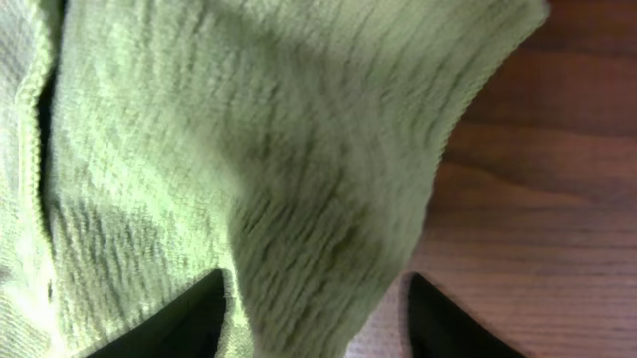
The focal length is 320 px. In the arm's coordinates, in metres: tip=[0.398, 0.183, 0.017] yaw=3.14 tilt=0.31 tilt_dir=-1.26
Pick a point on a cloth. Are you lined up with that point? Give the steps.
Cloth: pixel (257, 113)
Spot straight below the gripper: (322, 260)
Gap right in the image ~ -0.025 m
Gap up in the image ~ 0.055 m
Image right, in the arm's axes = (cos(yaw), sin(yaw)) = (cos(3.14), sin(3.14)) = (-1.000, 0.002)
Image up, in the arm's axes = (-sin(yaw), cos(yaw)) = (-0.002, -1.000)
Move = gap right * image right + gap up * image up = -0.025 * (-1.000, 0.002) + 0.055 * (-0.002, -1.000) = (0.025, -0.055) m
New position = tip + move = (0.398, 0.183) + (0.025, -0.055) = (0.423, 0.128) m
Length of the move = sqrt(0.025**2 + (-0.055)**2) = 0.060 m
Lined up (within 0.02 m)? 0.060 >= 0.02, so no
